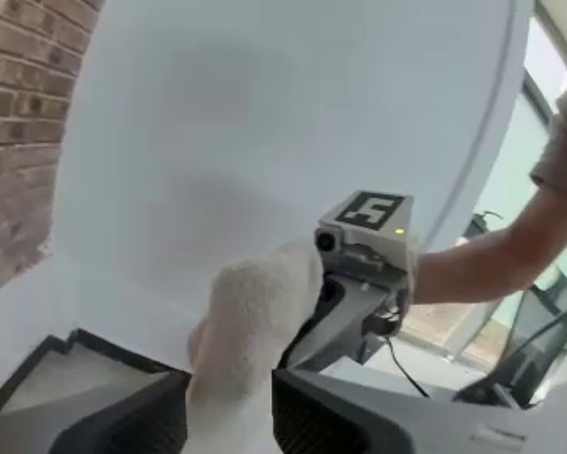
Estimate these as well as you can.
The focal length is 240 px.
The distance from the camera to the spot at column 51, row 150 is 16.3 inches.
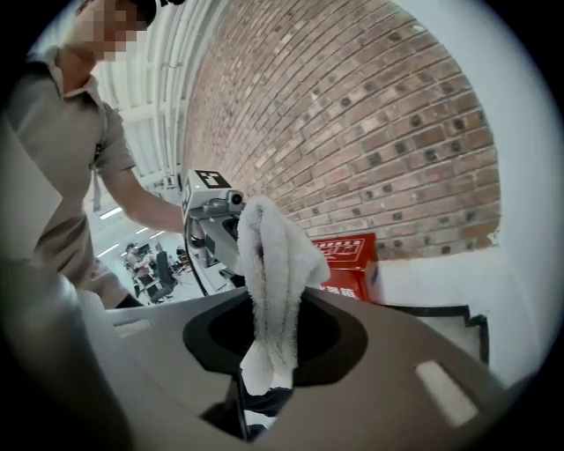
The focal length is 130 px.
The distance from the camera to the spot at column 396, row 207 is 16.4 inches.
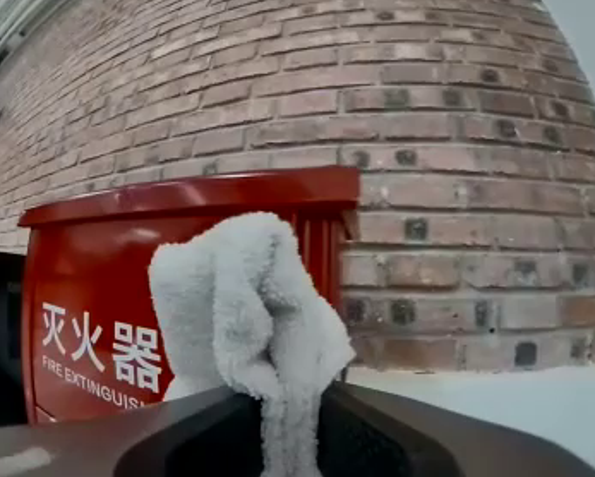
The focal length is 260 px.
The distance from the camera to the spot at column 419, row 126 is 15.8 inches.
